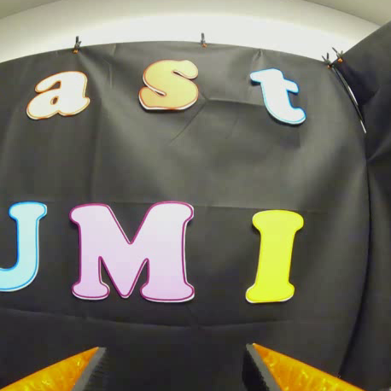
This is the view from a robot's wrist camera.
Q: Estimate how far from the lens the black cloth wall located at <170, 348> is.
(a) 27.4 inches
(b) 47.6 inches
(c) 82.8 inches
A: a
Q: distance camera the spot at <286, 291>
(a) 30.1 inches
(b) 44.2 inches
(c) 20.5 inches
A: a
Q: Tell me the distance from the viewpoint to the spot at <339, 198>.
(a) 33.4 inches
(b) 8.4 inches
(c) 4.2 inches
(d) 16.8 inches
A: a
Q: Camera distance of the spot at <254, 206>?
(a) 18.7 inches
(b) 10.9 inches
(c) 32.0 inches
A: c
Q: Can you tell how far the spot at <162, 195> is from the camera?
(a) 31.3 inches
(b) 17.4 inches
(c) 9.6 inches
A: a
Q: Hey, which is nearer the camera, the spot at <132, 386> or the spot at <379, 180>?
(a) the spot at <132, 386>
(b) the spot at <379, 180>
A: a
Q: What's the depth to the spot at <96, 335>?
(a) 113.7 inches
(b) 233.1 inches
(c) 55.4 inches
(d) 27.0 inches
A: d
